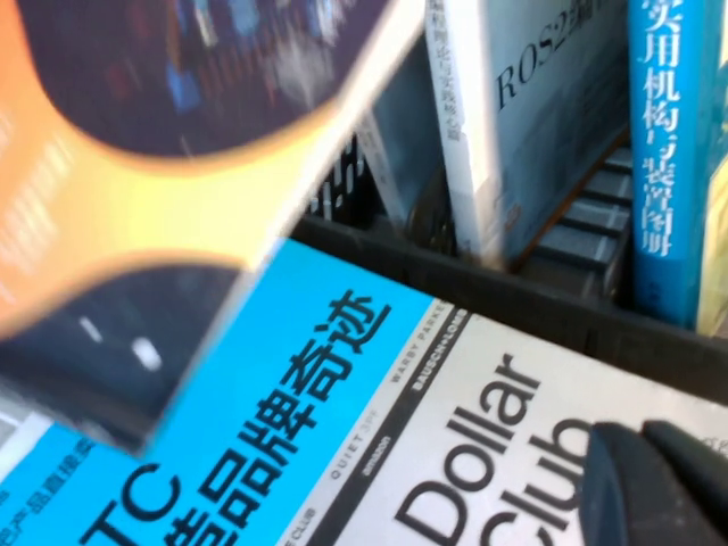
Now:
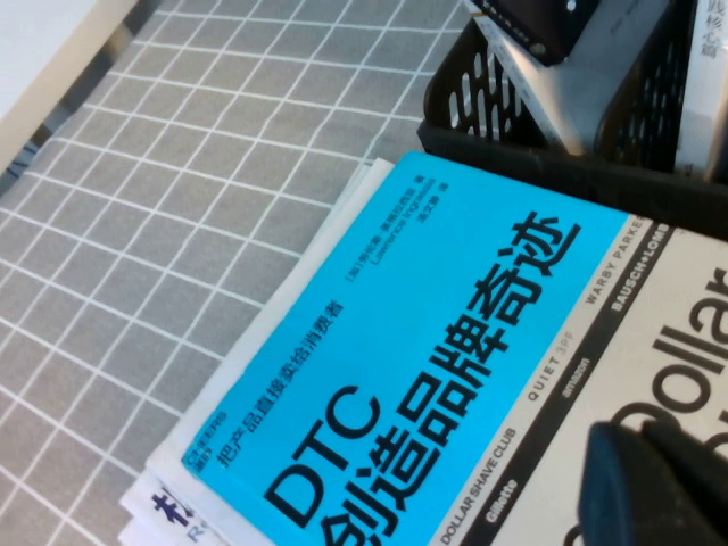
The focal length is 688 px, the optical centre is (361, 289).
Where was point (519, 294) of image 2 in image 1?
[331, 370]
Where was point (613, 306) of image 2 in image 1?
[414, 386]
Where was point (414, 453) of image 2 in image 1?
[212, 536]
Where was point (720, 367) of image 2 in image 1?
[503, 448]
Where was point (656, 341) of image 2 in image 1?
[450, 421]
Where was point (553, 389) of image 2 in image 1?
[355, 467]
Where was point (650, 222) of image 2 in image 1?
[451, 306]
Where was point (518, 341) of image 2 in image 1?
[326, 418]
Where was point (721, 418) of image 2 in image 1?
[502, 497]
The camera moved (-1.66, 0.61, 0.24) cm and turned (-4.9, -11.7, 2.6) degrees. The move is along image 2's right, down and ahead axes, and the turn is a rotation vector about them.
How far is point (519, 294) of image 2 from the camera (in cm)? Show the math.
Same point in image 1: (331, 370)
Lens distortion: small
Corrected for the turn = (331, 370) rotated by (4.9, 11.7, -2.6) degrees = (475, 309)
Shift in x = 475 - 519 = -44 px
Pixels from centre = 475 - 361 = 114 px
Depth = (focal length * move right - pixels from centre * move ahead) / shift = (688 * (-1.66) - 114 * 0.24) / (-44) = (-1142.08 - 27.36) / (-44) = -1169.44 / (-44) = 26.6 cm
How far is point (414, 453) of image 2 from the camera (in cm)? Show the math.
Same point in image 1: (212, 536)
Lens distortion: small
Corrected for the turn = (212, 536) rotated by (4.9, 11.7, -2.6) degrees = (366, 470)
Shift in x = 366 - 414 = -48 px
Pixels from centre = 366 - 361 = 5 px
Depth = (focal length * move right - pixels from centre * move ahead) / shift = (688 * (-1.66) - 5 * 0.24) / (-48) = (-1142.08 - 1.2) / (-48) = -1143.28 / (-48) = 23.8 cm
